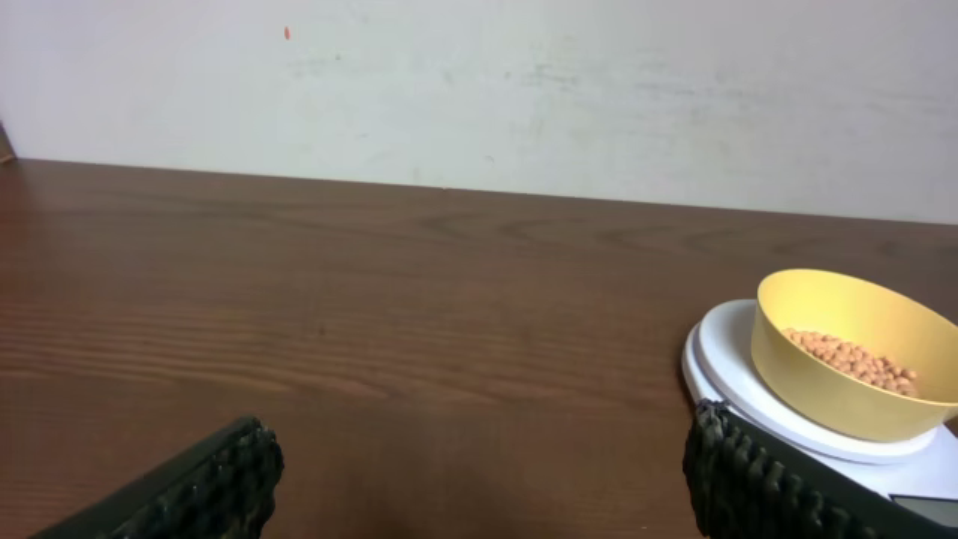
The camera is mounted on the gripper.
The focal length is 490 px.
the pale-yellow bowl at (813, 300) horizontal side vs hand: right
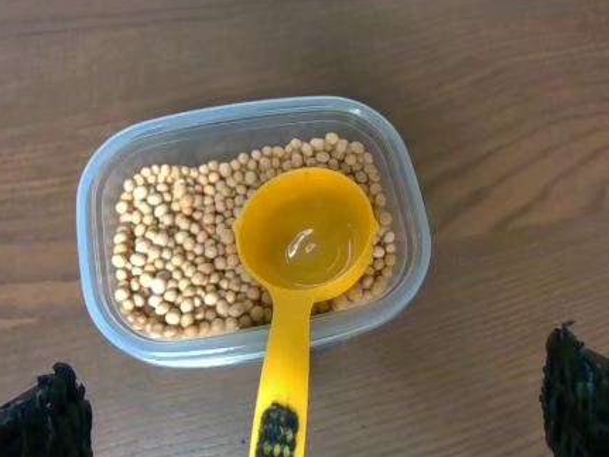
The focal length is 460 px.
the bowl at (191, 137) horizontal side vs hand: left
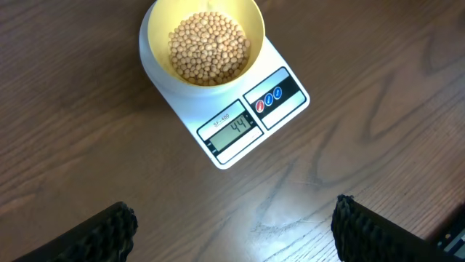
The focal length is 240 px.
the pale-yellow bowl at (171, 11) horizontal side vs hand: left
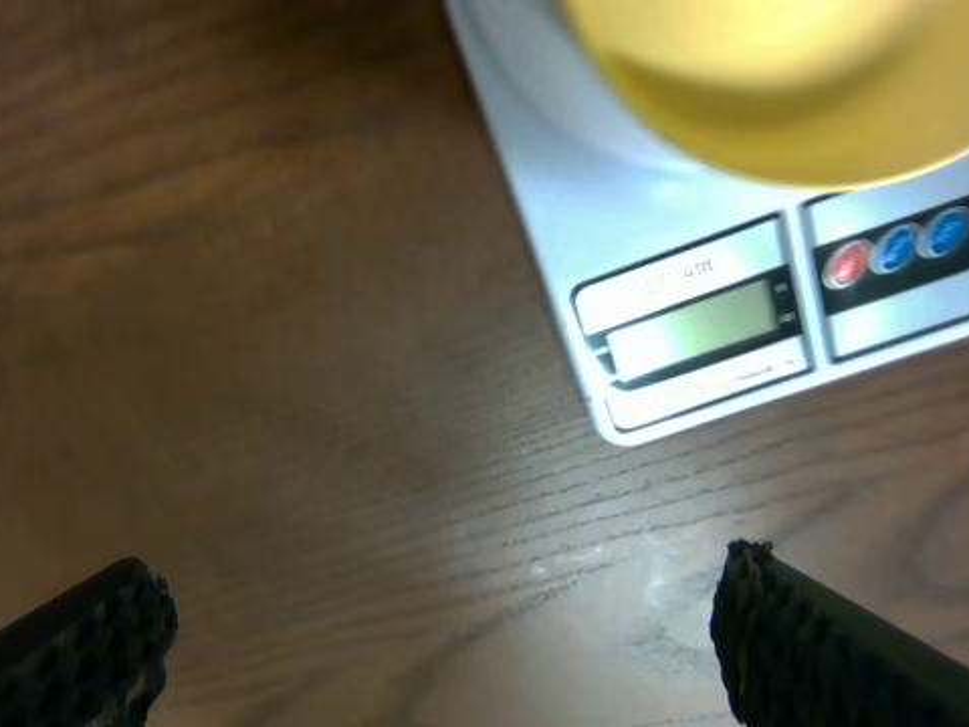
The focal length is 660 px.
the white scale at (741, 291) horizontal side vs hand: right
